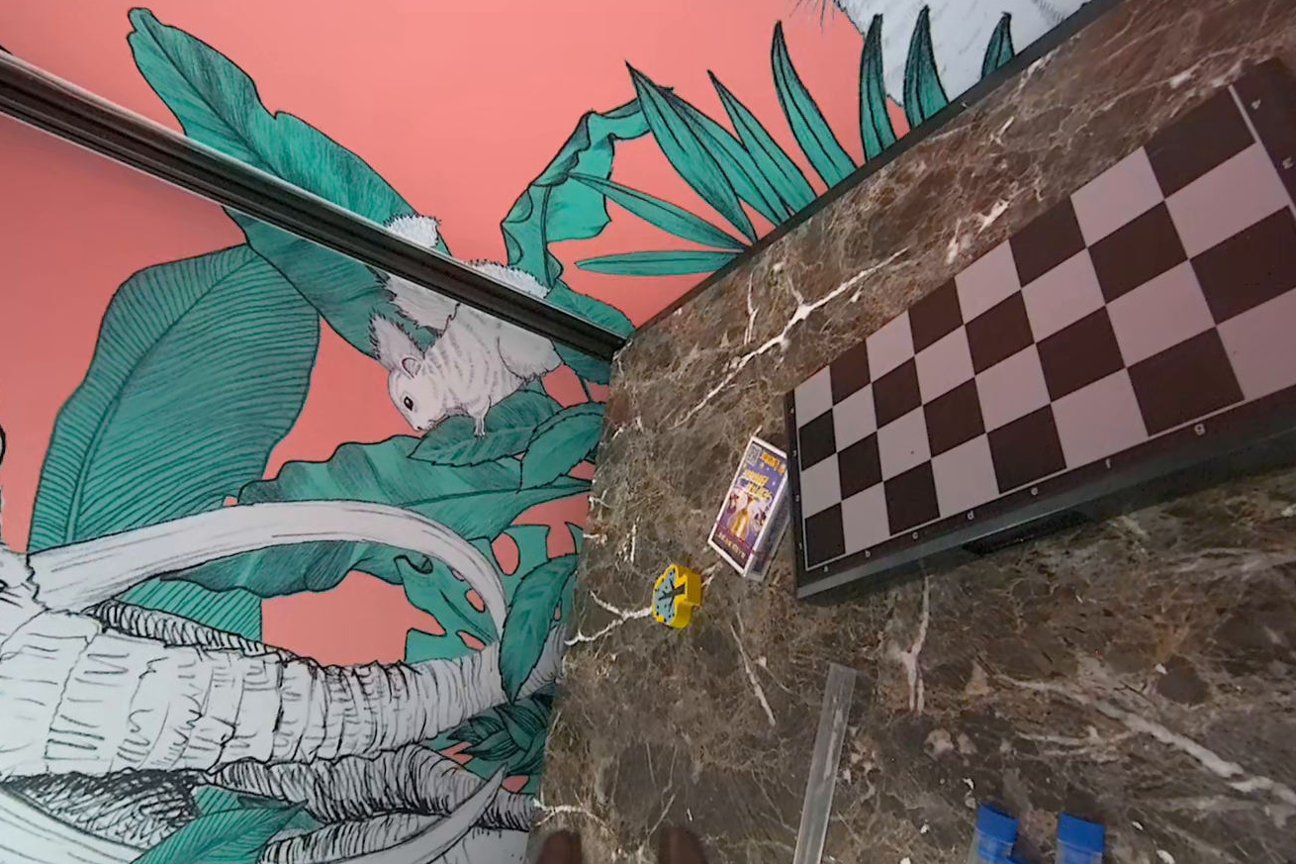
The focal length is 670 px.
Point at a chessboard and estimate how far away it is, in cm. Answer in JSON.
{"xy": [1190, 330], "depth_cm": 26.2}
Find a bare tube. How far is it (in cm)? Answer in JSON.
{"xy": [840, 680], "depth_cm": 39.8}
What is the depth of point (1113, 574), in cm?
29.0
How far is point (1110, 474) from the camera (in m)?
0.28
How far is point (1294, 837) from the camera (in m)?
0.22
